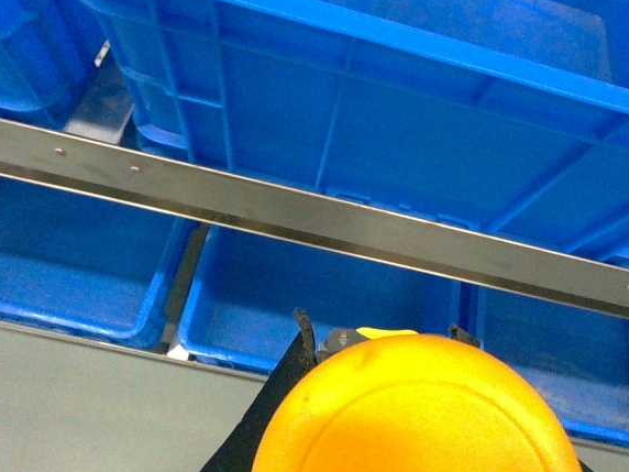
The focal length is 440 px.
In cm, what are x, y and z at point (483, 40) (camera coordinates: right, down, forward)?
(17.0, -19.8, 43.7)

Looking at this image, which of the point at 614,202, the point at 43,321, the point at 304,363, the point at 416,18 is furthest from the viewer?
the point at 43,321

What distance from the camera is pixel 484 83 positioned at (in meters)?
0.187

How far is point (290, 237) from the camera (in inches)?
14.24

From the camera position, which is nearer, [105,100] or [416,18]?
[105,100]

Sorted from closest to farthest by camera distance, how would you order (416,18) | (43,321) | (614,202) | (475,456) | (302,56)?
(475,456), (302,56), (614,202), (416,18), (43,321)

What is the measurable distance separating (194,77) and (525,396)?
22.2cm

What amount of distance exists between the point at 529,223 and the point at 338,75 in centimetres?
17.2

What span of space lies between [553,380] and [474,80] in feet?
2.637

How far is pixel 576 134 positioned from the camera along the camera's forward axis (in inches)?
7.90

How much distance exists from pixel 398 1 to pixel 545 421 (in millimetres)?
465

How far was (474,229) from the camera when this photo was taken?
0.312 m

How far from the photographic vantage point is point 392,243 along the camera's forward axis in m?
0.336

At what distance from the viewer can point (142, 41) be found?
222 mm

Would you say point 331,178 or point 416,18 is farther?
point 416,18

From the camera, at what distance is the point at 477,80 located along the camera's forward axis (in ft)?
0.613

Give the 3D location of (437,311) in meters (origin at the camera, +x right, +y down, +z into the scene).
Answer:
(0.216, 0.134, 0.762)

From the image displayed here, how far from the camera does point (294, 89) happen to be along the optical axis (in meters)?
0.220

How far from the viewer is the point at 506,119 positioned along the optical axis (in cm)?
20.4

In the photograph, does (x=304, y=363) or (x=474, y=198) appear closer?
(x=304, y=363)

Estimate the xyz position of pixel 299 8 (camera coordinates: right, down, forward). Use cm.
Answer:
(-0.6, -9.4, 18.4)

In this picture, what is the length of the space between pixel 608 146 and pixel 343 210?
16.1 cm
